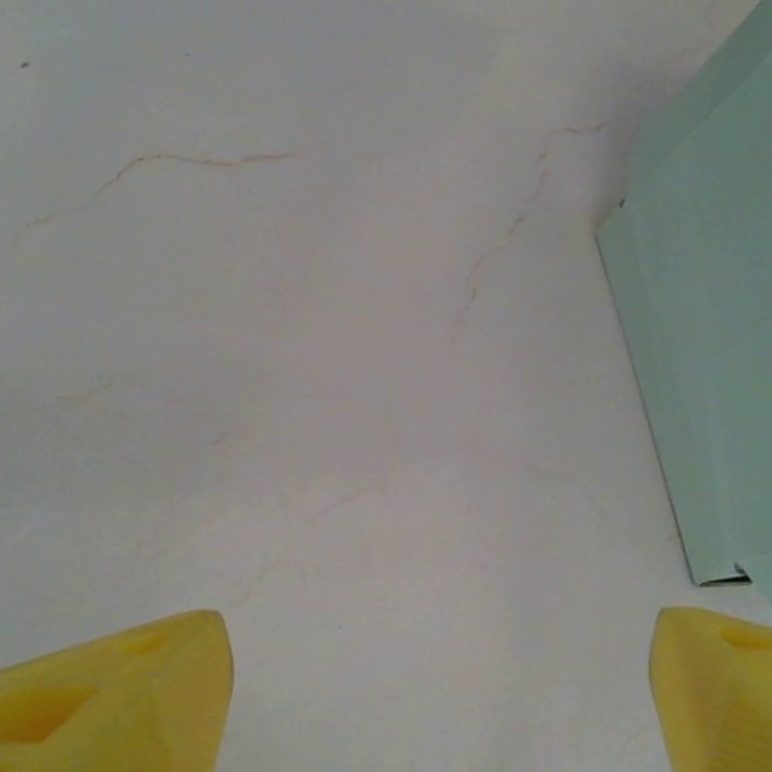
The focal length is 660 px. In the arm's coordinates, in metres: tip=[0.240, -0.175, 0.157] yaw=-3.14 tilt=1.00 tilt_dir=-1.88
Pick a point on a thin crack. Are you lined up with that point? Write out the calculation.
Thin crack: at (160, 157)
Where the gripper would land if lowered straight down: (248, 696)
Offset right in the image ≈ -0.064 m
Offset up in the image ≈ 0.207 m
Image right, in the arm's axes = (cos(yaw), sin(yaw)) = (cos(-3.14), sin(-3.14)) = (-1.000, -0.002)
Image up, in the arm's axes = (-sin(yaw), cos(yaw)) = (0.002, -1.000)
Move = offset right × image right + offset up × image up = -0.064 × (-1.000, -0.002) + 0.207 × (0.002, -1.000) = (0.064, -0.207) m
New position = tip + move = (0.240, -0.175) + (0.064, -0.207) = (0.304, -0.382) m
Distance to move = √(0.064² + (-0.207)²) = 0.217 m
Lined up (within 0.02 m)? 0.217 ≥ 0.02, so no
